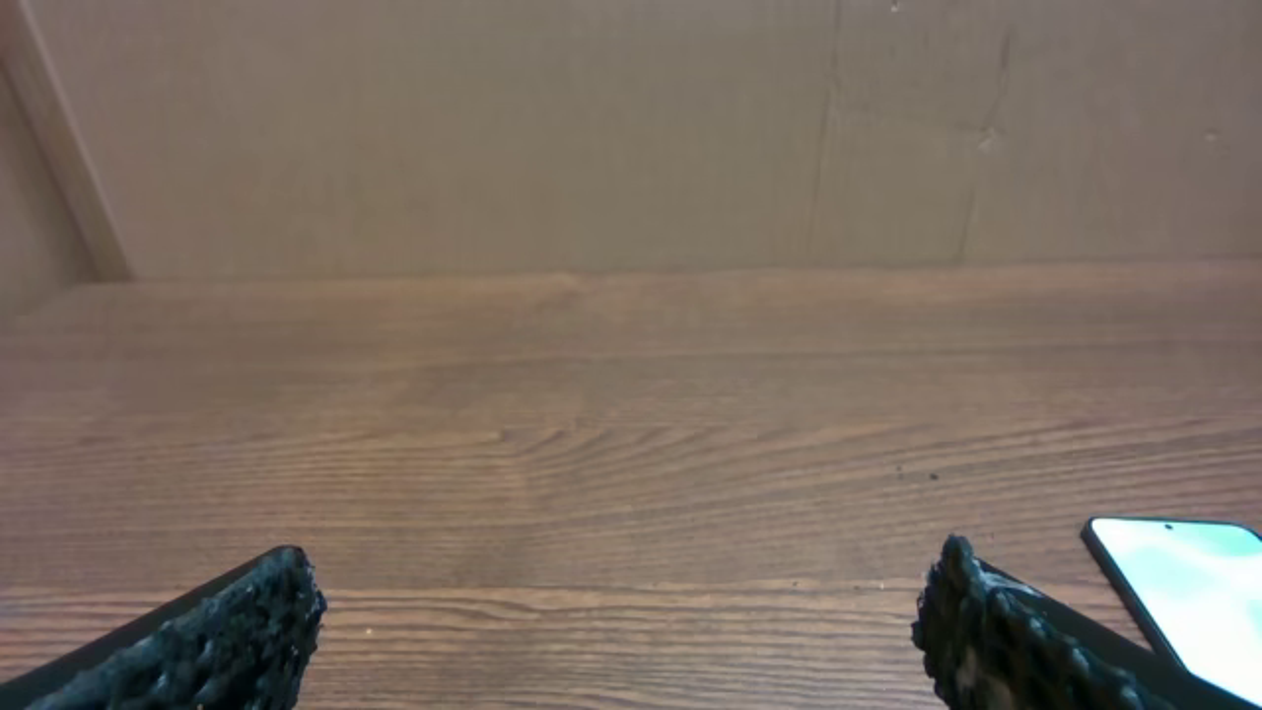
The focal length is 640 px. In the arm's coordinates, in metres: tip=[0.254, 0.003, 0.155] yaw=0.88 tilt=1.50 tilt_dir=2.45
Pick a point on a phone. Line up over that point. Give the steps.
Phone: pixel (1180, 565)
Where the gripper would land: below the picture
Offset right in the picture ≈ 0.249 m
Offset up in the picture ≈ 0.140 m
Picture right, in the arm's axes = (cos(yaw), sin(yaw)) = (cos(0.88), sin(0.88)) = (0.637, 0.771)
Picture up, in the arm's axes = (-sin(yaw), cos(yaw)) = (-0.771, 0.637)
Move = offset right × picture right + offset up × picture up = 0.249 × (0.637, 0.771) + 0.140 × (-0.771, 0.637) = (0.051, 0.281) m
Goal = tip + move = (0.254, 0.003) + (0.051, 0.281) = (0.305, 0.284) m
Distance to move = √(0.051² + 0.281²) = 0.286 m
Lined up to begin with (within 0.02 m)? 0.286 ≥ 0.02, so no
